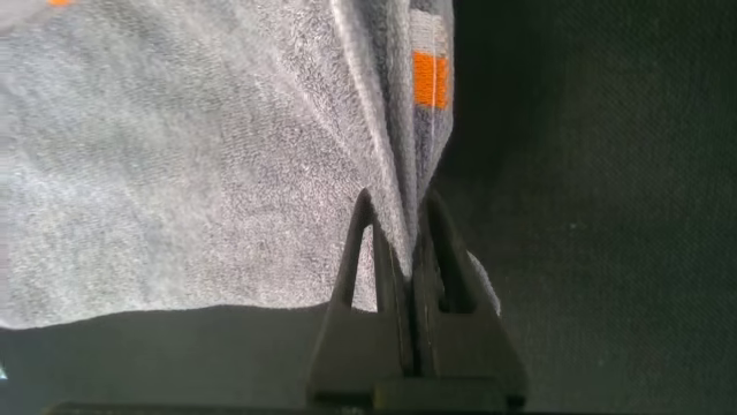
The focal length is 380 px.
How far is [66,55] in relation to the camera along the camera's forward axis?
0.192 metres

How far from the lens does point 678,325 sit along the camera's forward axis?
0.181 m

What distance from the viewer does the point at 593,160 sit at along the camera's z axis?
165mm

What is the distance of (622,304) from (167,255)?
248 millimetres

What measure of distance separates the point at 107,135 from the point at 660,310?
0.299 metres

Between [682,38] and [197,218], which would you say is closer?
[682,38]

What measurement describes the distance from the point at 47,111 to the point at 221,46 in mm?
114

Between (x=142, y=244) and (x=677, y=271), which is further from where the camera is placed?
(x=142, y=244)

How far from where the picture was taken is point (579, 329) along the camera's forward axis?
19.2 centimetres

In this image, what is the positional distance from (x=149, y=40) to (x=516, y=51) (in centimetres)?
17.1

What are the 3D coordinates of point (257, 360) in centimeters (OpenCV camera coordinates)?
(-7.2, 9.8, 24.7)

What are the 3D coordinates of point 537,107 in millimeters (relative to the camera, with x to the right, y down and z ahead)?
(75, -45, 162)

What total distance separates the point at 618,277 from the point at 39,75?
1.034ft

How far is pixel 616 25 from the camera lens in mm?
147

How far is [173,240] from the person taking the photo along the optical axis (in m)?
0.216

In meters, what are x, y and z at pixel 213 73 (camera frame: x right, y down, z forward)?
(-0.073, -0.067, 0.179)

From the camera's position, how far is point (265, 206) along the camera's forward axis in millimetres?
198

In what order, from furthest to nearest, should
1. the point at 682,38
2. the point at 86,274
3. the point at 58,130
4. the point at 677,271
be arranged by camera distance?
the point at 86,274 > the point at 58,130 > the point at 677,271 > the point at 682,38

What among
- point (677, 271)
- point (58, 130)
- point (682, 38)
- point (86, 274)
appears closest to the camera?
point (682, 38)

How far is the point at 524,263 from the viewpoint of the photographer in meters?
0.186

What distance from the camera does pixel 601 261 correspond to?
0.178 meters

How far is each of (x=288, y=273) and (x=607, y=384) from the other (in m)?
0.182
